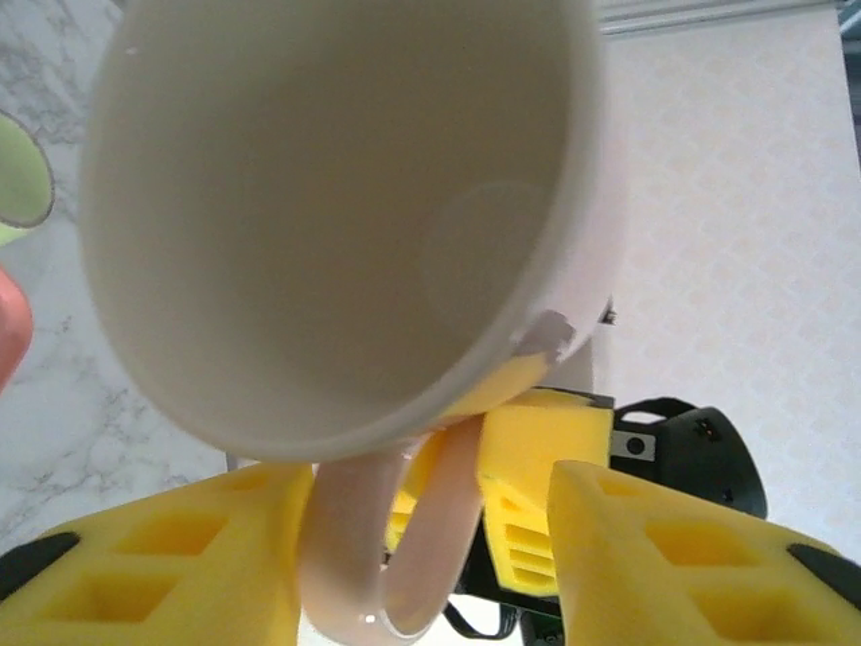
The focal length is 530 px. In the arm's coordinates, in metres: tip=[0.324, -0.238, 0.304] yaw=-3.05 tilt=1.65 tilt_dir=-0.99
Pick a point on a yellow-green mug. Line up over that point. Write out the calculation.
Yellow-green mug: pixel (24, 171)
Spot straight below the gripper: left of the picture
Gap right in the picture ~ -0.133 m, ignoring height (the point only appears right of the landing spot because of the viewpoint)
Gap up in the picture ~ 0.162 m
Picture right, in the arm's axes = (cos(yaw), sin(yaw)) = (cos(-3.05), sin(-3.05)) = (-0.996, -0.091)
Picture up, in the arm's axes = (-sin(yaw), cos(yaw)) = (0.091, -0.996)
Move = gap right * picture right + gap up * picture up = -0.133 * (-0.996, -0.091) + 0.162 * (0.091, -0.996) = (0.147, -0.149) m
Target = tip + move = (0.324, -0.238) + (0.147, -0.149) = (0.471, -0.387) m
Distance to move = sqrt(0.147**2 + (-0.149)**2) = 0.209 m
Lined up already (within 0.02 m)? 0.209 >= 0.02, so no
